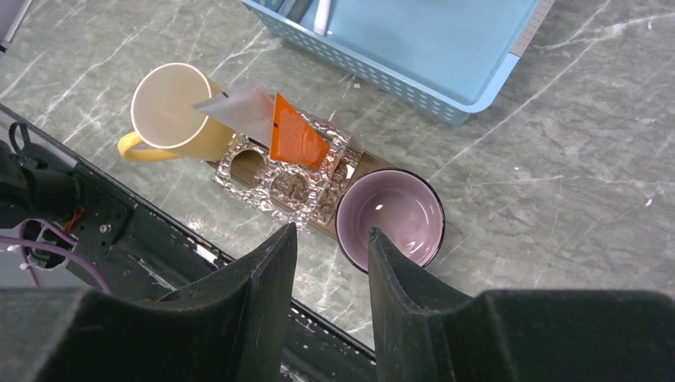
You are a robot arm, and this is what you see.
> Tell the distance of the fingers tips to the yellow mug seen at [162, 119]. Answer in a sentence.
I'd put it at 10.7 inches.
> What is the forward (approach-axis) distance from the jaw tips to the purple mug seen at [390, 202]? Tell me briefly.
Approx. 4.9 inches.
> Estimate the left/right move needed to align the gripper with the purple mug seen at [390, 202]. Tell me briefly.
Roughly 2.0 inches to the right.
